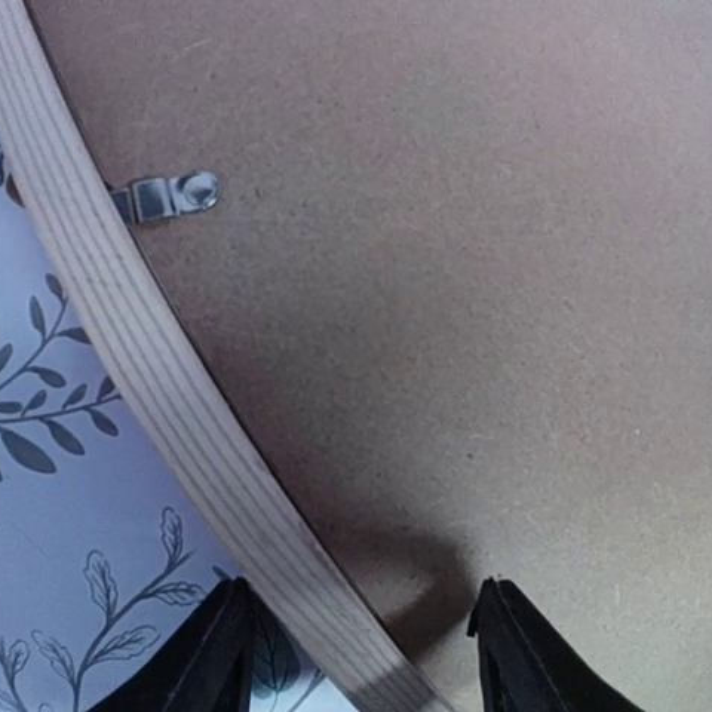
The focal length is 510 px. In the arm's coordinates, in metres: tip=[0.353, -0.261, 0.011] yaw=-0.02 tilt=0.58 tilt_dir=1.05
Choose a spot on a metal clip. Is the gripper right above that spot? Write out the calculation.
Metal clip: pixel (153, 199)
Going straight down, the gripper lands at: (366, 604)
Gap right in the picture ≈ -0.042 m
Gap up in the picture ≈ 0.080 m
Picture right, in the arm's axes = (cos(yaw), sin(yaw)) = (cos(-0.02), sin(-0.02)) = (1.000, -0.020)
Picture up, in the arm's axes = (-sin(yaw), cos(yaw)) = (0.020, 1.000)
Move = gap right × picture right + gap up × picture up = -0.042 × (1.000, -0.020) + 0.080 × (0.020, 1.000) = (-0.040, 0.081) m
Target = tip + move = (0.353, -0.261) + (-0.040, 0.081) = (0.313, -0.180) m
Length of the move = √((-0.040)² + 0.081²) = 0.090 m
Lined up (within 0.02 m)? 0.090 ≥ 0.02, so no
